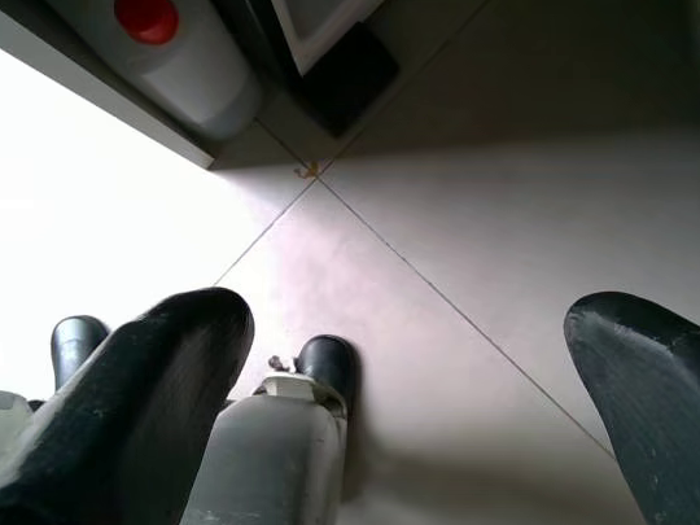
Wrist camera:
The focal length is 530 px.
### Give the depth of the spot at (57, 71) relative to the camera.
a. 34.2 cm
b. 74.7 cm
a

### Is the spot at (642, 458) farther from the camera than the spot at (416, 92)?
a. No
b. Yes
a

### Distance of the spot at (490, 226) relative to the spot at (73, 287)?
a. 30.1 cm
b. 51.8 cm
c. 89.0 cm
b

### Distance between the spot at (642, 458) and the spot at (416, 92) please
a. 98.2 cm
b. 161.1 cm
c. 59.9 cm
c

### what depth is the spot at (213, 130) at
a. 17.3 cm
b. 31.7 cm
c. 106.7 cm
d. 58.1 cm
d

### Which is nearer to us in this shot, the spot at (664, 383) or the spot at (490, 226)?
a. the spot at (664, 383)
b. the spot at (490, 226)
a

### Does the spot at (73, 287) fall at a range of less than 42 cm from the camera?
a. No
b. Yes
a

